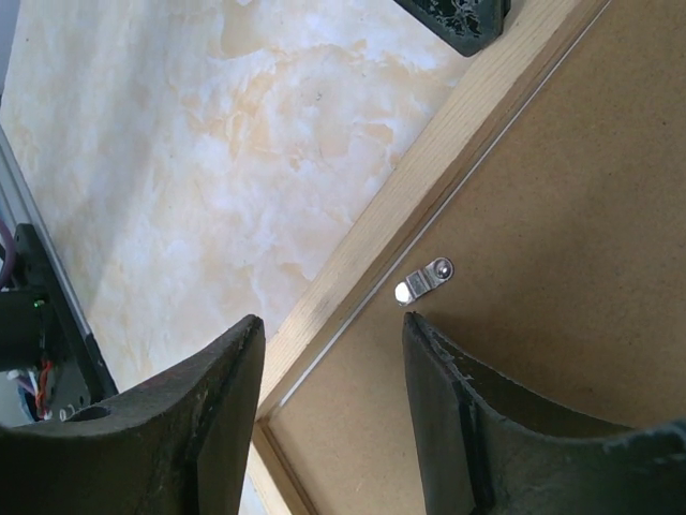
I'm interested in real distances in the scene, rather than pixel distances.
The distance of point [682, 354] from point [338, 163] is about 12.9cm.
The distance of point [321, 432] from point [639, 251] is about 12.7cm.
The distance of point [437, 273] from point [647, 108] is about 6.9cm.
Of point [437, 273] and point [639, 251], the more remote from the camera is point [437, 273].
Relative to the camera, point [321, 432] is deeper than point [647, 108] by 7.5cm.
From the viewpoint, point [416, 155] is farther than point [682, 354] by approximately 3.8cm.
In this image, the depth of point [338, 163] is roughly 18.6cm.
